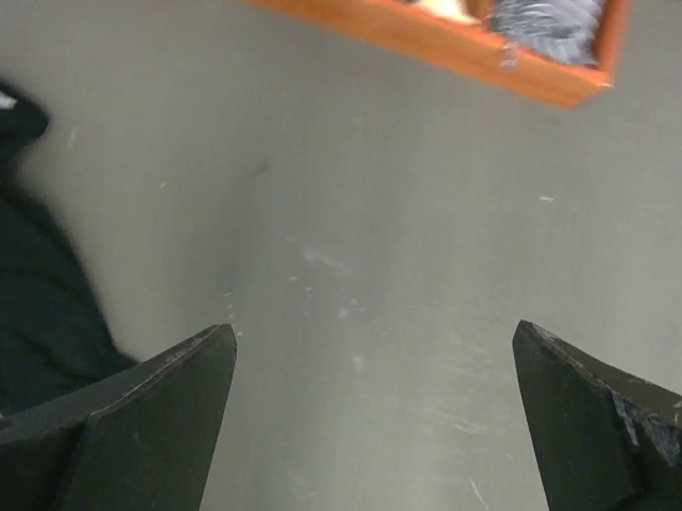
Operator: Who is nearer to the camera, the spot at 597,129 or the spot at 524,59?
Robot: the spot at 524,59
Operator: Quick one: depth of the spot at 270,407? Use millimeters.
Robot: about 314 millimeters
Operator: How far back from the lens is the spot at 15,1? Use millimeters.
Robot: about 304 millimeters
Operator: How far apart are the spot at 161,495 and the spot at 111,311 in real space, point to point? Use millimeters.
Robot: about 229 millimeters
